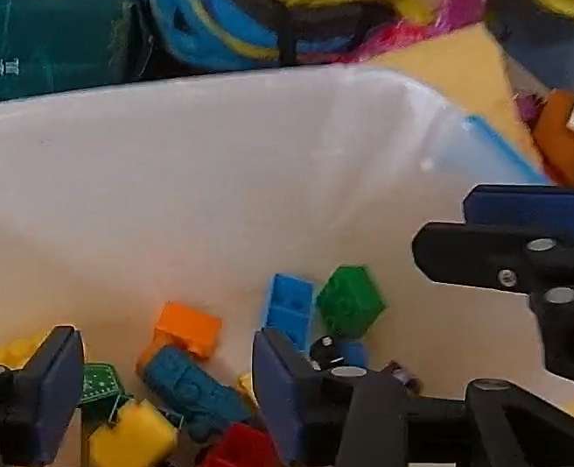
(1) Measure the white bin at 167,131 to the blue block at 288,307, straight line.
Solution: They're about 12.7 centimetres apart.
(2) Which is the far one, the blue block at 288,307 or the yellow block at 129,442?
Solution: The blue block, it's more distant.
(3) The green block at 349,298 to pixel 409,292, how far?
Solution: About 3.3 centimetres apart.
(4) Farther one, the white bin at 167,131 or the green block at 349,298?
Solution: The green block is further away.
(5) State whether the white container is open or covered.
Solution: The white container is open at the top.
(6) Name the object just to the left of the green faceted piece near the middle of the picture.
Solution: It is a small blue block.
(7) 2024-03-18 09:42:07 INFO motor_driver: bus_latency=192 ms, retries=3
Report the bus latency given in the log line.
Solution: 192 ms
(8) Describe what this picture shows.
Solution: A close view into a white container holding small colourful blocks and other pieces, with dark gripper parts along the bottom and right edges.
